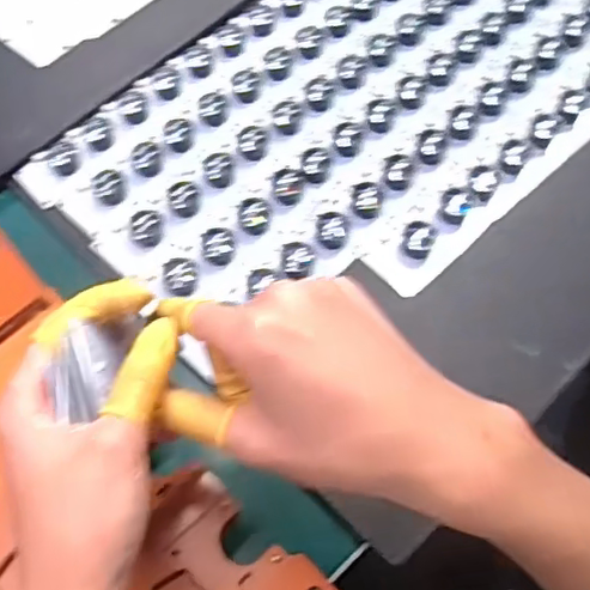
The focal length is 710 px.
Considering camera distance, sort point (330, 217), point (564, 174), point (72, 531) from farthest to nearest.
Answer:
point (564, 174), point (330, 217), point (72, 531)

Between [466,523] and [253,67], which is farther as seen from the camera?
[253,67]

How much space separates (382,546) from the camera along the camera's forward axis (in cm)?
38.9

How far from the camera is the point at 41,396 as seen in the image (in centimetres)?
28.6

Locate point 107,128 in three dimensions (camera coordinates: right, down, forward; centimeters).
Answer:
(-13.8, -12.2, 50.7)

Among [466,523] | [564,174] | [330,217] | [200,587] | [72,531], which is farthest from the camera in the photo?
[564,174]

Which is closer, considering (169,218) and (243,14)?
(169,218)

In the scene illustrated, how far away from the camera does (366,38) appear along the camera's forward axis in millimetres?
570

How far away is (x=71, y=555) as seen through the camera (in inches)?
10.05

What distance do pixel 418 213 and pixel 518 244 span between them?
6.8cm

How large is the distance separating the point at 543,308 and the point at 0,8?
0.473 metres

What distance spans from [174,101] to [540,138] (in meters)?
0.262

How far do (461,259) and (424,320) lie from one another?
52 millimetres

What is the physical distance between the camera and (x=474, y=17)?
58.7 centimetres

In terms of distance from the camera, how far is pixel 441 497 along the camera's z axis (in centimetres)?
28.3

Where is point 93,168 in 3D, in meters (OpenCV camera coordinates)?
(-0.144, -0.091, 0.496)

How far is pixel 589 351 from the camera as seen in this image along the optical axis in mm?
451

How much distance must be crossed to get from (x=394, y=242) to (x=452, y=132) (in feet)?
0.341

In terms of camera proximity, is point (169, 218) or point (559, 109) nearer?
point (169, 218)

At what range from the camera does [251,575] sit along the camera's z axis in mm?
349

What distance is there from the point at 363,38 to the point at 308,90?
0.080m

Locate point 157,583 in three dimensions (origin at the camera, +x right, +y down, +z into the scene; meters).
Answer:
(-0.068, 0.142, 0.345)

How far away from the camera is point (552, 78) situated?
1.839 ft
